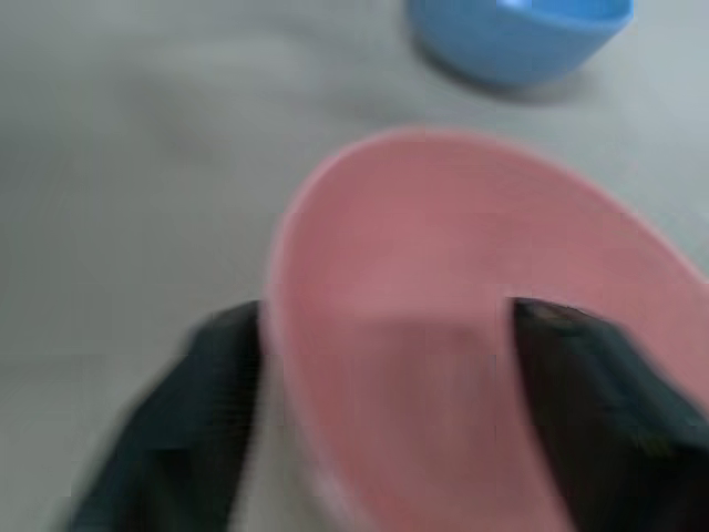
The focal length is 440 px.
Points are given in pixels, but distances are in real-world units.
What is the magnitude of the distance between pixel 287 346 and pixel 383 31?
9.21 inches

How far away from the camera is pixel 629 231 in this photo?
0.473ft

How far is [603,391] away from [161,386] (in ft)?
0.22

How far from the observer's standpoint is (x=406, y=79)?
0.790 ft

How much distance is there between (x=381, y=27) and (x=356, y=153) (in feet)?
0.62

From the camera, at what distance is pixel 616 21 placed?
0.21 m

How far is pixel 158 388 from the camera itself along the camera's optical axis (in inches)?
2.62

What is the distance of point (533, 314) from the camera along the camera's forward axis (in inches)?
3.65

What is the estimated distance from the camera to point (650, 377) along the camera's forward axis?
64mm

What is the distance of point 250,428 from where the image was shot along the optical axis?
83 mm

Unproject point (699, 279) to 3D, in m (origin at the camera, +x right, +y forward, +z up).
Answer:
(0.111, 0.136, -0.005)

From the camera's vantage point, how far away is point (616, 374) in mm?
66

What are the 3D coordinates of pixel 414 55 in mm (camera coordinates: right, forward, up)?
(39, 254, 122)

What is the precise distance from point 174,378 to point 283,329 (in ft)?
0.08

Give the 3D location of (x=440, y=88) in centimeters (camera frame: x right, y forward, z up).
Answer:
(5.1, 24.4, 10.0)

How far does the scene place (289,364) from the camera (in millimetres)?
86
